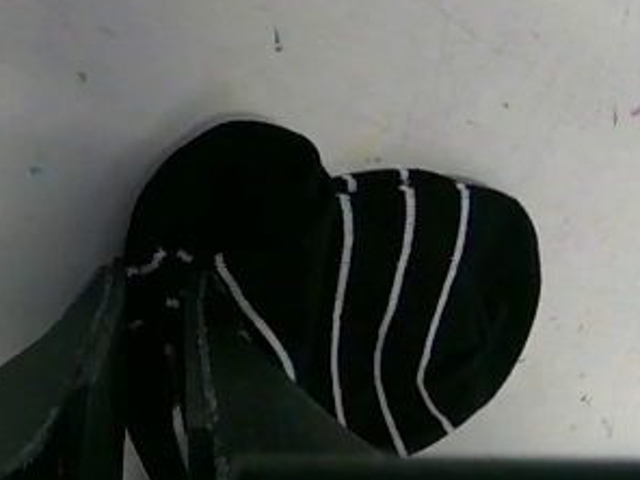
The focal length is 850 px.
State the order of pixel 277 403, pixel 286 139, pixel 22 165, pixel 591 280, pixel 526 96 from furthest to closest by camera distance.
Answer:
pixel 591 280, pixel 526 96, pixel 286 139, pixel 22 165, pixel 277 403

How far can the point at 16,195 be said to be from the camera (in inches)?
5.32

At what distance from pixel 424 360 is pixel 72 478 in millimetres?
123

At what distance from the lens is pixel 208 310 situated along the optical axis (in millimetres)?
121

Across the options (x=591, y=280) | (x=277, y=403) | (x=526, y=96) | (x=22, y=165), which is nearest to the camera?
(x=277, y=403)

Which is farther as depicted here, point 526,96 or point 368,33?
point 526,96

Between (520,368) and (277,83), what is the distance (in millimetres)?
115

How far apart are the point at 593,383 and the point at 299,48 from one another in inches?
5.81

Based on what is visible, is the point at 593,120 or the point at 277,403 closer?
the point at 277,403

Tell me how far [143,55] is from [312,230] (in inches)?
1.85

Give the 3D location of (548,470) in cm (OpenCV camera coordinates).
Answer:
(0.9, 0.9, 3.6)

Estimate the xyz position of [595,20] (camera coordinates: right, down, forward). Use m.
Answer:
(0.058, -0.047, 0.186)

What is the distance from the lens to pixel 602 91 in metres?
0.197

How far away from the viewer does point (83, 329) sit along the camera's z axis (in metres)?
0.108

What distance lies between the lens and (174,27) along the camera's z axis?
0.447ft

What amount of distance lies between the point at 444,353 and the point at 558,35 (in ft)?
0.238

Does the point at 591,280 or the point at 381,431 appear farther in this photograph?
the point at 591,280

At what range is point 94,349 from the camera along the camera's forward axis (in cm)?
10.2

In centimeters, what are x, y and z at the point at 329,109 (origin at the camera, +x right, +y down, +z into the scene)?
(0.2, -2.5, 16.0)

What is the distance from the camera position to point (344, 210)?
0.547ft

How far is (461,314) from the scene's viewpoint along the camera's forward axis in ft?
0.637

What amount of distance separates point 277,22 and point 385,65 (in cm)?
2.6

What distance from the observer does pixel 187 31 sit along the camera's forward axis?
0.138 m
